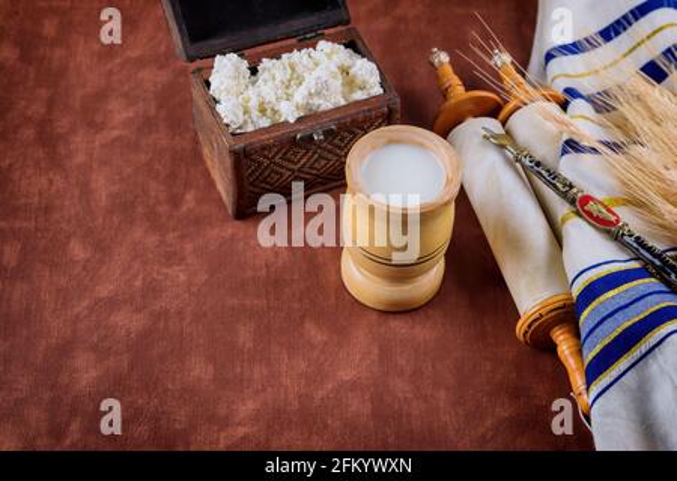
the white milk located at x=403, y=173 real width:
59 mm
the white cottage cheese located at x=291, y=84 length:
126 mm
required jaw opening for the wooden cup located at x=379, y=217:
77 mm
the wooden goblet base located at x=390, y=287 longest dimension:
70 mm
